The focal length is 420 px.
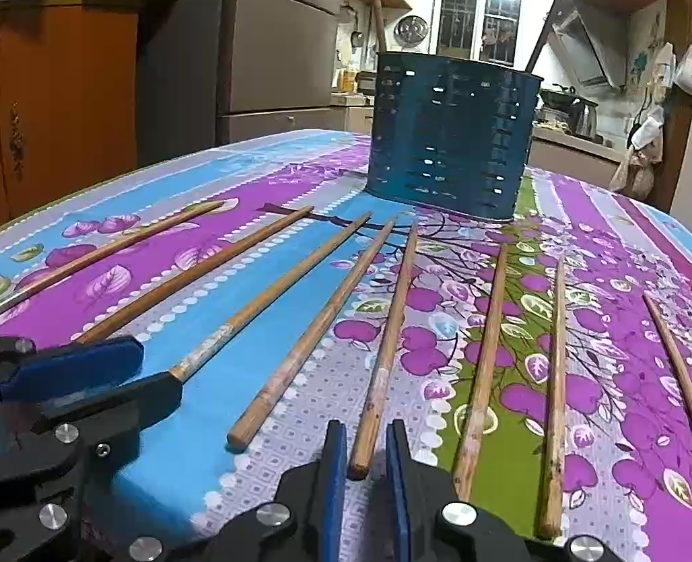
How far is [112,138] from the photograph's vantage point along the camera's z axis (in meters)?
0.89

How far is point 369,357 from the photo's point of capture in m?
0.17

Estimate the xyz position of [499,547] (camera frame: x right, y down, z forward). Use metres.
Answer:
(0.028, 0.048, 0.060)

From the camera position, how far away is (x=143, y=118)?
1038 millimetres

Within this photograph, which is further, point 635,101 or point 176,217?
point 635,101

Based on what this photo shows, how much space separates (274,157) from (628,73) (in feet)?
7.23

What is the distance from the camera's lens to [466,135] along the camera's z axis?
330 mm

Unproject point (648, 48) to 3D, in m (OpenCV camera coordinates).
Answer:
(1.410, -1.204, 1.361)

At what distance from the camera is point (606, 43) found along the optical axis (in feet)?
5.55

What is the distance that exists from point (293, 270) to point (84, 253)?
0.529ft

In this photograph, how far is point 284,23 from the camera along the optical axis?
99.9 centimetres

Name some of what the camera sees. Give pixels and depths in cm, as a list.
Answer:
- grey fridge (270, 26): 95.3 cm

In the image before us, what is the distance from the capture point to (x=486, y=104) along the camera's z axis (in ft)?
1.02

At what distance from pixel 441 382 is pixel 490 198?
9.31 inches

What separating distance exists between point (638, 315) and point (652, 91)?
1.62m

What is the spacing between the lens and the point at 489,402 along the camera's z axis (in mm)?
149

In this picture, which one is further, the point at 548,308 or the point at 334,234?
the point at 334,234

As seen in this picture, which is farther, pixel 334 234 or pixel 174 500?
pixel 334 234
